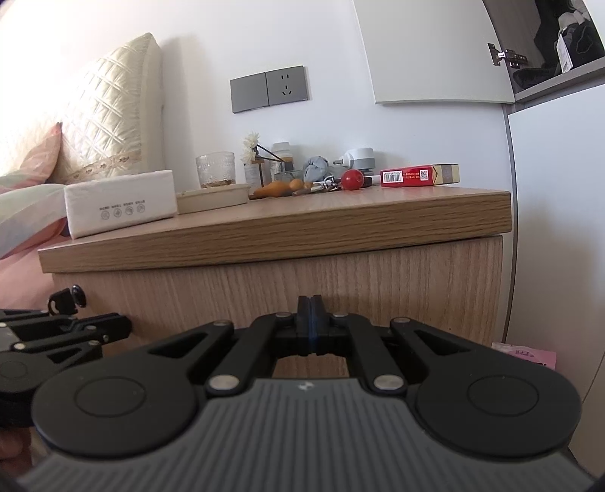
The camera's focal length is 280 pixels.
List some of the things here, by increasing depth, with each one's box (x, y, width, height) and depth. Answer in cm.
1. white tissue pack: [65, 170, 112, 69]; 24.3 cm
2. red box: [380, 164, 79, 23]; 27.0 cm
3. beige tray: [176, 184, 74, 30]; 36.4 cm
4. red ball: [340, 169, 24, 22]; 37.8 cm
5. pillow: [51, 33, 113, 151]; 48.6 cm
6. clear glass cup: [195, 151, 41, 37]; 49.5 cm
7. gray wall socket: [265, 66, 43, 40]; 56.7 cm
8. gray wall socket: [230, 73, 39, 40]; 57.7 cm

